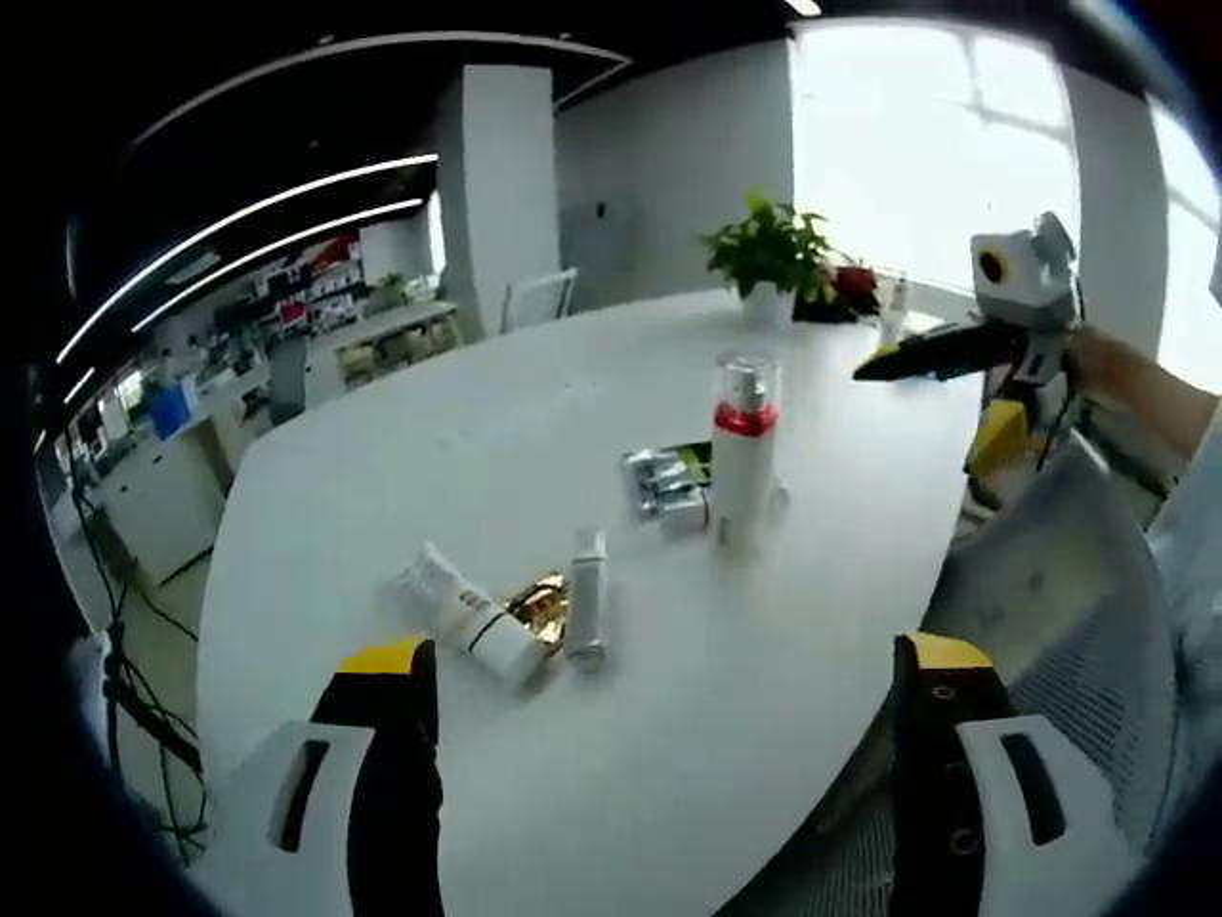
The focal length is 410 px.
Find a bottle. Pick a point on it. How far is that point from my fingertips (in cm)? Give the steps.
Where the fingertips would meet: pixel (644, 626), depth ~ 12.4 cm
Bottle: pixel (749, 377), depth ~ 25.0 cm
Ahead = object depth - fingertip depth = 25.0 - 12.4 = 12.6 cm
Right of the fingertips ~ 6.5 cm
Down from the fingertips ~ -11.0 cm
Total distance = sqrt(ahead**2 + right**2 + down**2) = sqrt(12.6**2 + 6.5**2 + (-11.0)**2) = 17.9 cm
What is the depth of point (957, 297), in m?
1.549
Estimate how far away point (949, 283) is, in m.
1.594
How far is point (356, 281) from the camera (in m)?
3.805
